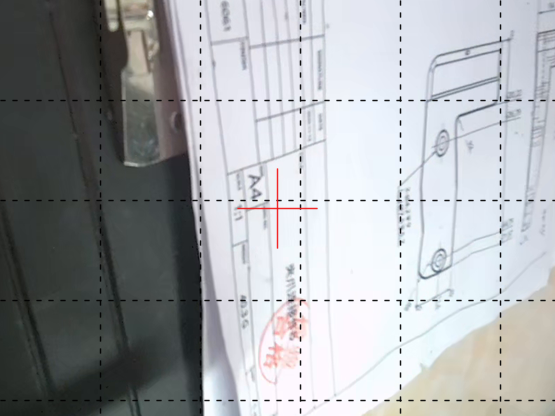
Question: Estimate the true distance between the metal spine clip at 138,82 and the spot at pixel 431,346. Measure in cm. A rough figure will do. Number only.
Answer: 16

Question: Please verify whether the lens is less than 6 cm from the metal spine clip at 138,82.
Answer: No

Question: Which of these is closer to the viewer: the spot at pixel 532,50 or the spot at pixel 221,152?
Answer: spot at pixel 221,152

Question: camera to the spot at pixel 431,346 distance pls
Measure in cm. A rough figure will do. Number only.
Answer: 21

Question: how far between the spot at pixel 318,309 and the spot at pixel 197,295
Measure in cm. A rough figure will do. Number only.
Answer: 5

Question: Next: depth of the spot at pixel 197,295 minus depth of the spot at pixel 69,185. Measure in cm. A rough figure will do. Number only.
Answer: 3

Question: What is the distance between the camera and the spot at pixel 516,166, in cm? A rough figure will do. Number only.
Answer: 23

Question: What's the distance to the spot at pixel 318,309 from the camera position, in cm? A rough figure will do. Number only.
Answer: 15

